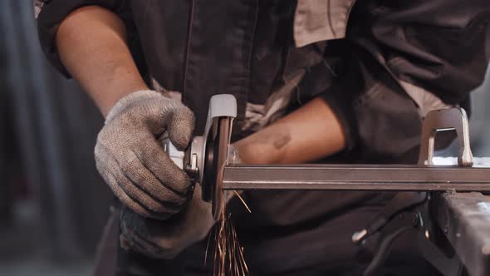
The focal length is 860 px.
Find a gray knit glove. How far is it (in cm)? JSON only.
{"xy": [144, 154], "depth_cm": 98.7}
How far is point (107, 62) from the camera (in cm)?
118.7
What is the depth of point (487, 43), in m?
1.19
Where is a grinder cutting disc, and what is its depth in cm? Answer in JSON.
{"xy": [216, 163], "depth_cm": 91.3}
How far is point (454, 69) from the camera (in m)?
1.18
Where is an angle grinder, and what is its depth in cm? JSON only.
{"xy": [208, 150], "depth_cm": 93.6}
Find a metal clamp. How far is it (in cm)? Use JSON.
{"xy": [445, 125], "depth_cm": 96.8}
